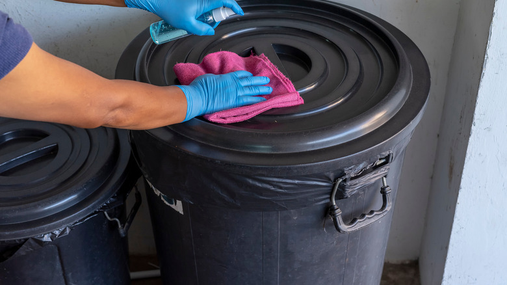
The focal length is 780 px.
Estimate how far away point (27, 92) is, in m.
1.29
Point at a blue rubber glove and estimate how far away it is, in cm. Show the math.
Position in the image: (223, 92)
Opposite edges: (187, 99), (268, 82)
Size in the image = sqrt((268 - 187)^2 + (99 - 82)^2) = 83 px
True size ≈ 15.8 cm
Depth = focal length * true size / size in the image = 780 * 15.8 / 83 = 148.5 cm
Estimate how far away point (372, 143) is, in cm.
141.7
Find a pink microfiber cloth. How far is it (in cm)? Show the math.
Position in the image: (254, 68)
Opposite edges: (175, 66), (302, 99)
Size in the image = sqrt((302 - 175)^2 + (99 - 66)^2) = 131 px
True size ≈ 26.6 cm
Depth = focal length * true size / size in the image = 780 * 26.6 / 131 = 158.4 cm
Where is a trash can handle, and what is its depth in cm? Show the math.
Position in the image: (363, 217)
Opposite edges: (333, 221), (391, 200)
Size in the image = sqrt((391 - 333)^2 + (221 - 200)^2) = 62 px
True size ≈ 12.1 cm
Depth = focal length * true size / size in the image = 780 * 12.1 / 62 = 152.2 cm
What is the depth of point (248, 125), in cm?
146.9
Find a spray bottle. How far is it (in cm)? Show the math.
Position in the image: (176, 33)
Opposite edges: (151, 36), (233, 12)
Size in the image = sqrt((233 - 151)^2 + (36 - 12)^2) = 85 px
True size ≈ 18.2 cm
Depth = focal length * true size / size in the image = 780 * 18.2 / 85 = 167.0 cm
